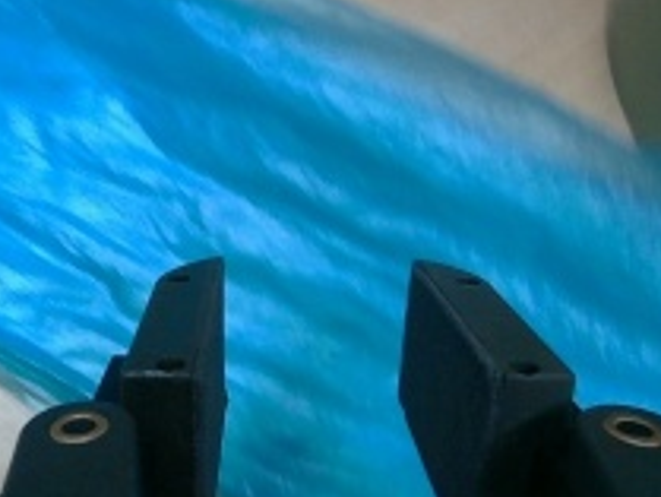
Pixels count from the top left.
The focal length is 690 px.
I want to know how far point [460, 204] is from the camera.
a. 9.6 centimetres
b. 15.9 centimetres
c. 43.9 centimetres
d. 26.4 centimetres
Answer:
b
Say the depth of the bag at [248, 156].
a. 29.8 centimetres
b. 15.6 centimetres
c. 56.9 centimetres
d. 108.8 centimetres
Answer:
b
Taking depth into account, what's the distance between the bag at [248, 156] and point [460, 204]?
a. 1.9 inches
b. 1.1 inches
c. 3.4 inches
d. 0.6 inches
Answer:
a
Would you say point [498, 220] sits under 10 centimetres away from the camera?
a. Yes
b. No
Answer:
b
